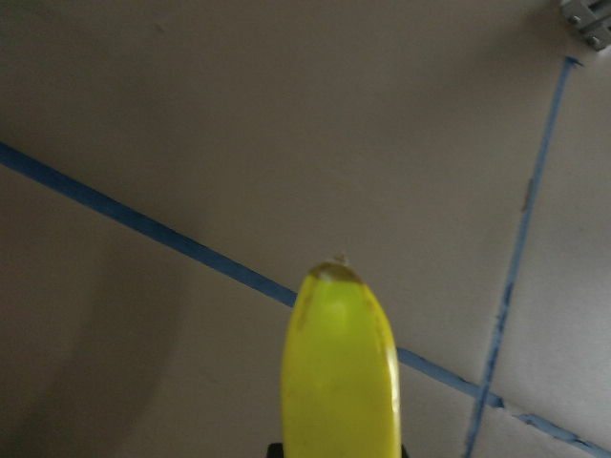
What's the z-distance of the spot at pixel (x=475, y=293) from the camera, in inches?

14.1 inches

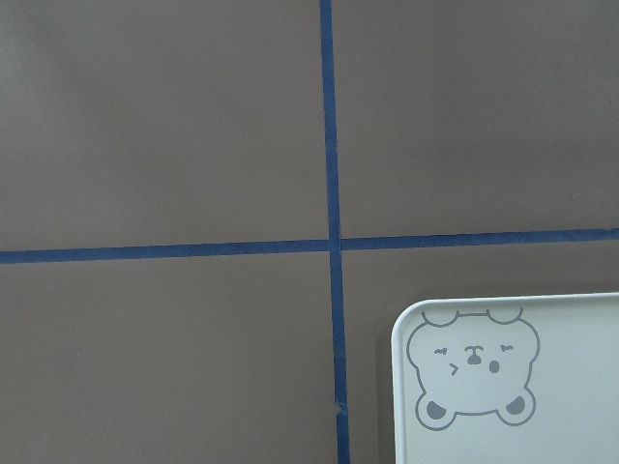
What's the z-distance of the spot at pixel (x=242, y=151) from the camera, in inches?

14.8 inches

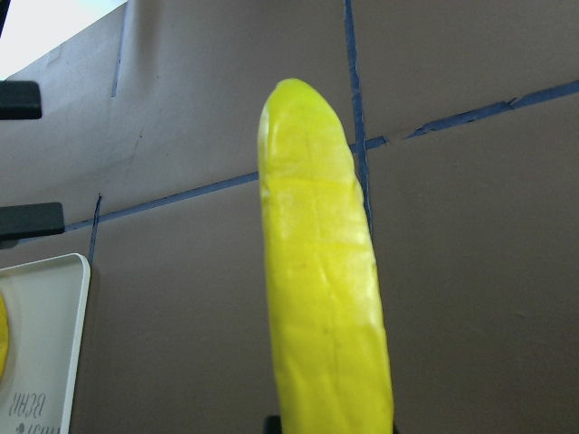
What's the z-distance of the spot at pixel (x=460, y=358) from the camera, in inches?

12.0 inches

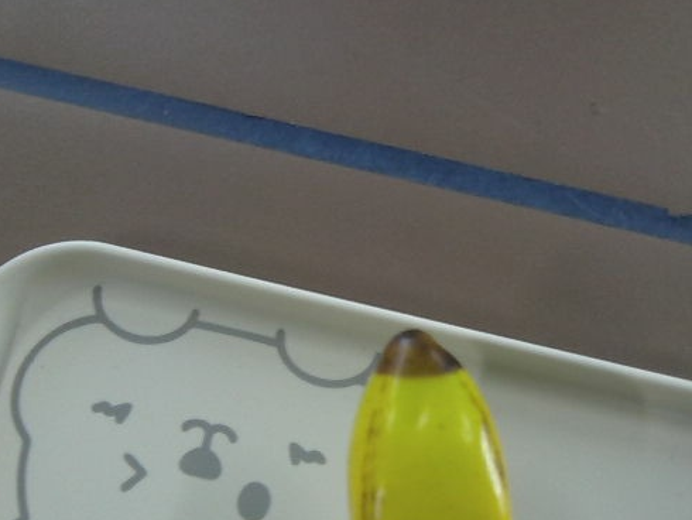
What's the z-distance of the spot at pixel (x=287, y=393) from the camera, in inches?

7.4 inches

